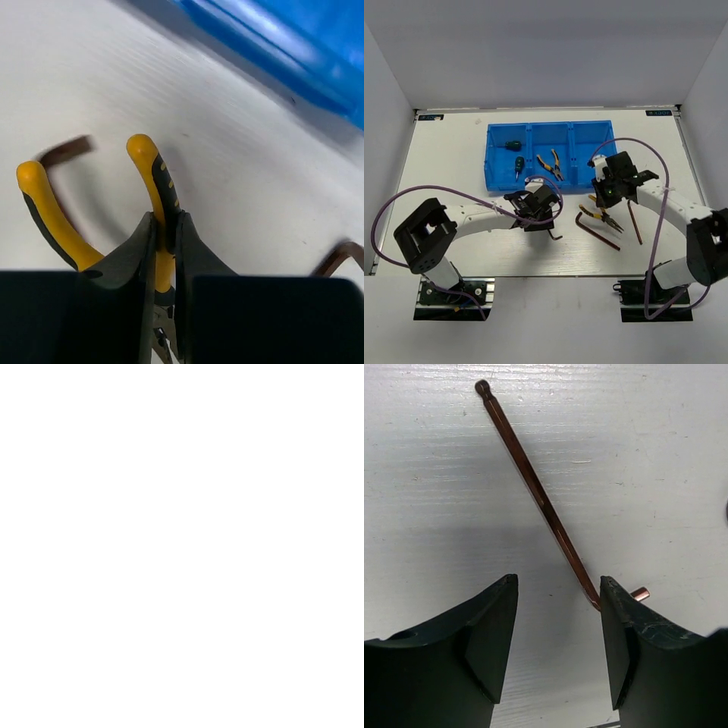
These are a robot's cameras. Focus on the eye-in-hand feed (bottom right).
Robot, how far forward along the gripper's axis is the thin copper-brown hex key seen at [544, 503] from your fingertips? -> roughly 3.1 cm
